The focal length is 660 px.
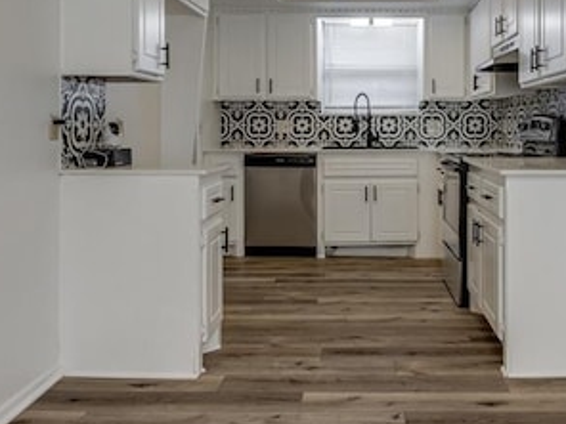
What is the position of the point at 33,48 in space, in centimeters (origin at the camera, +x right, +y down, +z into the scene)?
(-101, -68, 283)

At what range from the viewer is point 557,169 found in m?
2.95

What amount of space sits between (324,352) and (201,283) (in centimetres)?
73

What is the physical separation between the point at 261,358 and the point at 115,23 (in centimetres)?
172

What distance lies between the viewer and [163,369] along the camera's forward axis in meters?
3.16

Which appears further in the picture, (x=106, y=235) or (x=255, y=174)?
(x=255, y=174)

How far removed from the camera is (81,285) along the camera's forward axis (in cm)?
318

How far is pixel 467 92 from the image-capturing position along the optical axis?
5636 millimetres

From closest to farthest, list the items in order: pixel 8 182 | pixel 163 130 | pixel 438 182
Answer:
pixel 8 182 → pixel 163 130 → pixel 438 182

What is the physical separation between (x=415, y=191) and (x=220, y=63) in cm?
206

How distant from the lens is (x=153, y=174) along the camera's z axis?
3078 mm

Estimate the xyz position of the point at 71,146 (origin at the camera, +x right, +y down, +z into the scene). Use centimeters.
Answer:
(-98, -32, 325)

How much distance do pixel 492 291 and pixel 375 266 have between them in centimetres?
210

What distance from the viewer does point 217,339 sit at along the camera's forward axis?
11.5 ft

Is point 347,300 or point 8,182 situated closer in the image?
point 8,182

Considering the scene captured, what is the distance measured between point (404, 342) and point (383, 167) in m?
2.40

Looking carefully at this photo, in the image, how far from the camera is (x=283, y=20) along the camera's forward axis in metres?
5.76

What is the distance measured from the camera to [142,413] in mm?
2774

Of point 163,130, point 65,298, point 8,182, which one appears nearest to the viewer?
point 8,182

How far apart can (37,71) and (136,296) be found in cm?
107

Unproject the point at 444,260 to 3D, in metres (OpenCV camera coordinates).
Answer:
(1.22, 0.36, 4.92)

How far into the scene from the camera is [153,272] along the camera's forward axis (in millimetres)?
3132
